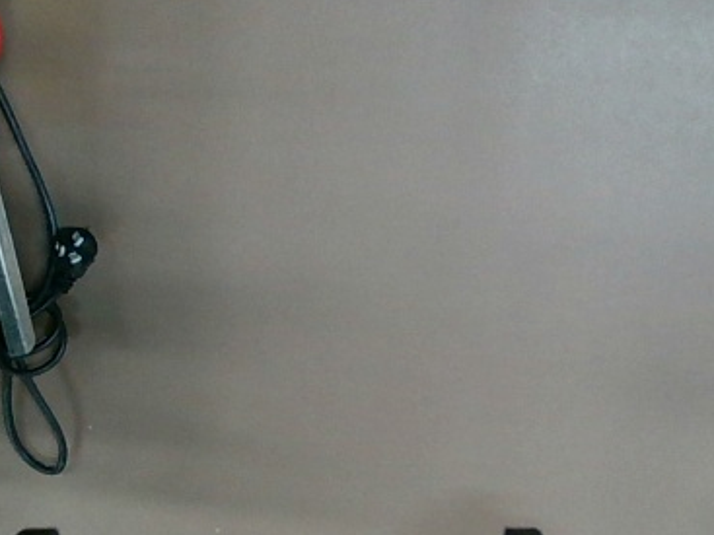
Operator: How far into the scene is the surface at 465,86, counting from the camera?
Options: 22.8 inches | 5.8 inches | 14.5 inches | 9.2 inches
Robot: 22.8 inches
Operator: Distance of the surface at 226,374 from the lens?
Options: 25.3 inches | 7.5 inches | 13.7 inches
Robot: 25.3 inches
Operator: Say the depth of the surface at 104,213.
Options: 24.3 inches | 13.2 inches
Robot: 24.3 inches
